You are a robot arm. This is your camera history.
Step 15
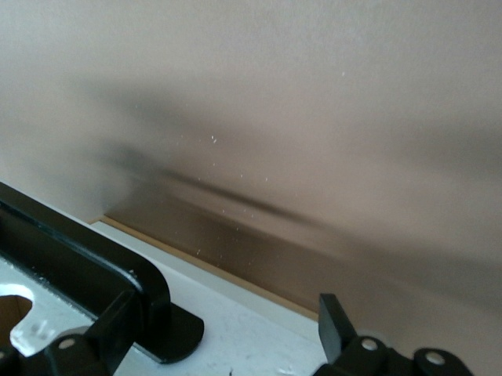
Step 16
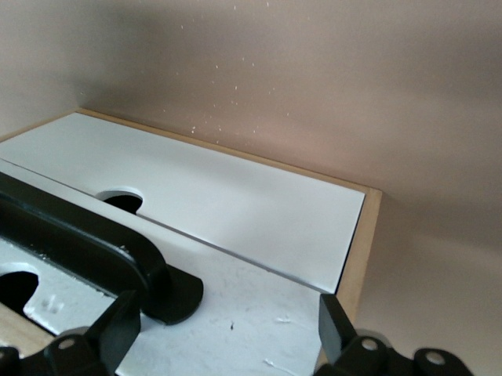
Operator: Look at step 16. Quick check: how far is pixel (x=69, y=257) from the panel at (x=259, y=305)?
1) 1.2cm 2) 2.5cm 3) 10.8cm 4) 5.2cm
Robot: 3) 10.8cm
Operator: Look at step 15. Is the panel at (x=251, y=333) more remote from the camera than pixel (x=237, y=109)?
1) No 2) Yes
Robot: 1) No
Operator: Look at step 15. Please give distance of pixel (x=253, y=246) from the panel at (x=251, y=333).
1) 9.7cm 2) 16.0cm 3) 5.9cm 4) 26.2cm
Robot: 2) 16.0cm
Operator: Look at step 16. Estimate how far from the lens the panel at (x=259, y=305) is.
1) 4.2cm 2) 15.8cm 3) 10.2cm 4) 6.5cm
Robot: 2) 15.8cm
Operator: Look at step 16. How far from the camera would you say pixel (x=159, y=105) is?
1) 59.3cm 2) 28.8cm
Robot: 2) 28.8cm
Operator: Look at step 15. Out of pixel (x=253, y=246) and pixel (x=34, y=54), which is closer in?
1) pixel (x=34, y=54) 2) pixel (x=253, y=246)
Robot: 2) pixel (x=253, y=246)
